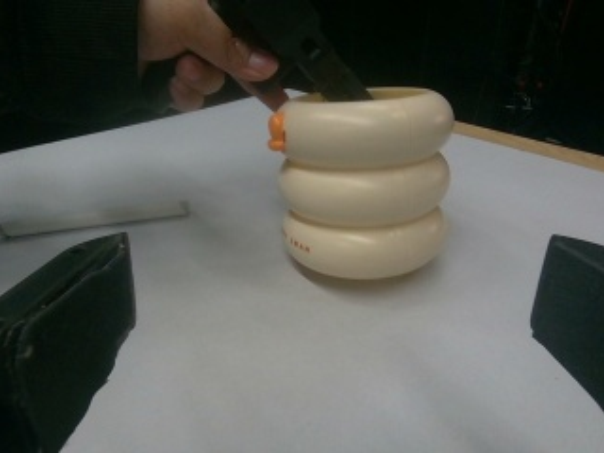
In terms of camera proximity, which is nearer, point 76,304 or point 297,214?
point 76,304

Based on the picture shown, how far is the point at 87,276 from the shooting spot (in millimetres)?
71

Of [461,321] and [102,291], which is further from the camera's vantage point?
[461,321]

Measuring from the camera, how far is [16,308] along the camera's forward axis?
0.06 meters

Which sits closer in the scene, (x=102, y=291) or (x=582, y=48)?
(x=102, y=291)

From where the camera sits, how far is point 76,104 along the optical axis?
0.23 m

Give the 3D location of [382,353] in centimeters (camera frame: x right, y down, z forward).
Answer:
(4.0, 6.5, 20.9)

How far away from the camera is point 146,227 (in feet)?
1.06

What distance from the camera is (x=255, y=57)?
0.23 metres

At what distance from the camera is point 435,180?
0.741 ft

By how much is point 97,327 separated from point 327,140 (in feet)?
0.51

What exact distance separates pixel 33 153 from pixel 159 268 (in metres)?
0.32

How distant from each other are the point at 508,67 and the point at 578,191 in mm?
1491

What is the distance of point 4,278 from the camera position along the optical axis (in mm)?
271

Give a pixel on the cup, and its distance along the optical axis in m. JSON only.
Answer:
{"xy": [363, 185], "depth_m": 0.213}

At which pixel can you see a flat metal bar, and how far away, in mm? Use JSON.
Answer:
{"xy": [93, 219], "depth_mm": 323}

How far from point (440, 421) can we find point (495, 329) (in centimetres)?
6.9

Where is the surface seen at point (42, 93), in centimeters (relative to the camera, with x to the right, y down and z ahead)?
(-14.3, -7.3, 22.0)

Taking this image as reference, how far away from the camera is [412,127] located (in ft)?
0.67
